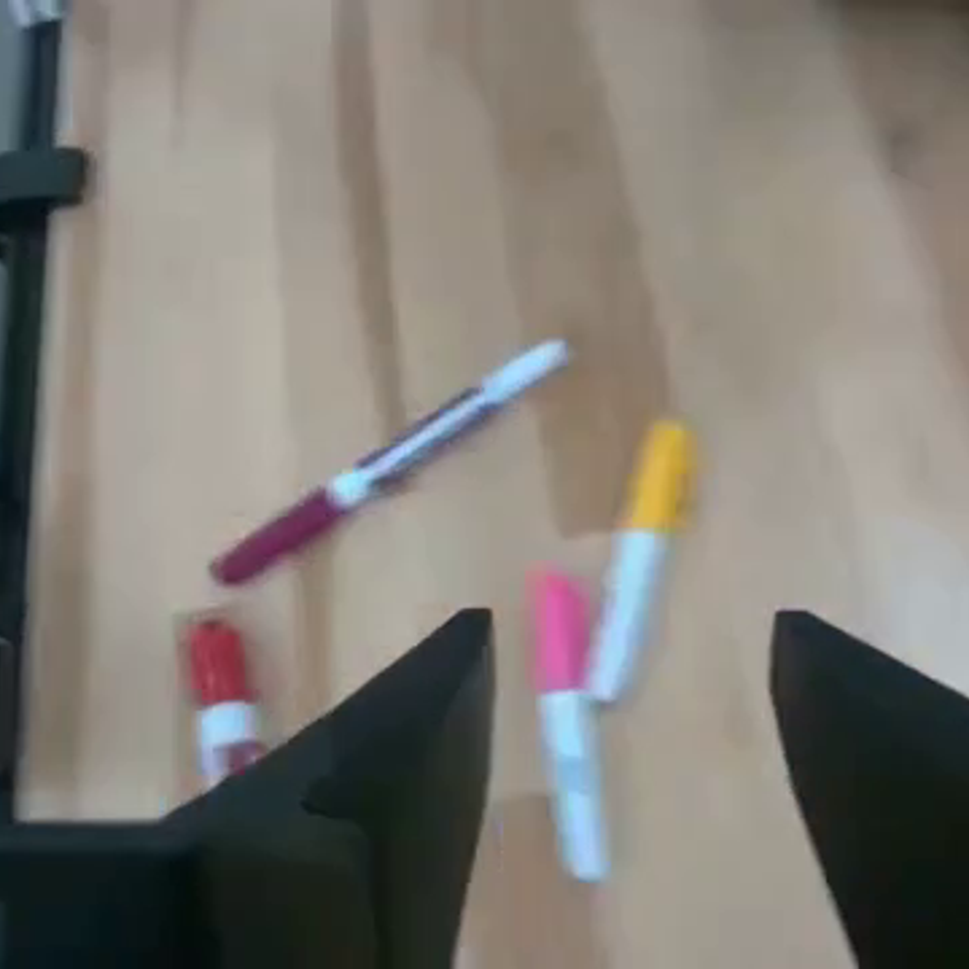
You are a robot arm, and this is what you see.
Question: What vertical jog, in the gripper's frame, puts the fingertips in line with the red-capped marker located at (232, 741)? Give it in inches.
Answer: down 4.1

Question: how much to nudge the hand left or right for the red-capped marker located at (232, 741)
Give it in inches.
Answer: left 4.1

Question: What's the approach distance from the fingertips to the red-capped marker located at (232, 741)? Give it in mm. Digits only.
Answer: 119

